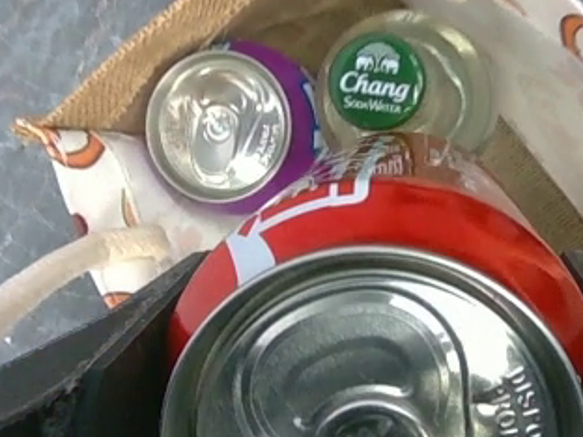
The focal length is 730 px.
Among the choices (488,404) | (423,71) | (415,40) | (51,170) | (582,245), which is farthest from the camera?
(51,170)

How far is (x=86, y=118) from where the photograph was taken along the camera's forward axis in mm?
249

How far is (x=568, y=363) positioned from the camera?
88mm

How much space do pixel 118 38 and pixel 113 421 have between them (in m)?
0.334

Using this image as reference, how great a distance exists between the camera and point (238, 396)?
3.77 inches

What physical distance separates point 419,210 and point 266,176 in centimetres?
16.5

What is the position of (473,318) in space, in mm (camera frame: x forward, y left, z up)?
(88, -22, -12)

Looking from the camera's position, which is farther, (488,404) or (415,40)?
(415,40)

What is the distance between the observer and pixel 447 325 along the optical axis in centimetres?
8.9

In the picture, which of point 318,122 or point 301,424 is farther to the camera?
point 318,122

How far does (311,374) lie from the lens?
3.65 inches

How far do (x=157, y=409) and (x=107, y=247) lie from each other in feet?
0.445

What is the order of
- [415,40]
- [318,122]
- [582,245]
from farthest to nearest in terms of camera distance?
[582,245], [318,122], [415,40]

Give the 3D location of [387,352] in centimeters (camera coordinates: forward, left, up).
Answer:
(9.0, -1.2, -1.6)

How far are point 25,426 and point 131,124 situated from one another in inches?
8.09

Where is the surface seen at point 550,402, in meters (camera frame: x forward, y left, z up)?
(0.089, -0.032, -0.023)

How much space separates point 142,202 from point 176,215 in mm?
18

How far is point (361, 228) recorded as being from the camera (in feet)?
0.312

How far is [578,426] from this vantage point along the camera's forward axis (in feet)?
0.295

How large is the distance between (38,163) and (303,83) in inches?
7.97

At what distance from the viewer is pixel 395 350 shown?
0.090 m

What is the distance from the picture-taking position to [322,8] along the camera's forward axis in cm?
31.5

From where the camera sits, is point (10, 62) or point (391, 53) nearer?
point (391, 53)
